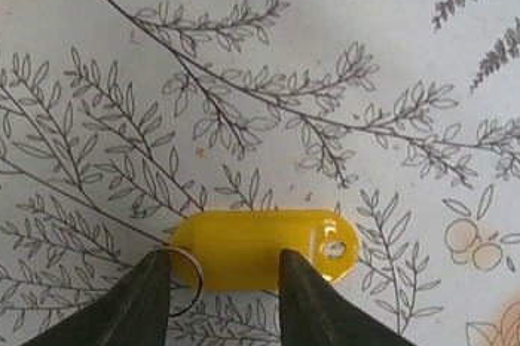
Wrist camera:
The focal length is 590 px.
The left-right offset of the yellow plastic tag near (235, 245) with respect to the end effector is 3 millimetres to the right.
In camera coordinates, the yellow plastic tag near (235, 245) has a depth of 148 millimetres.
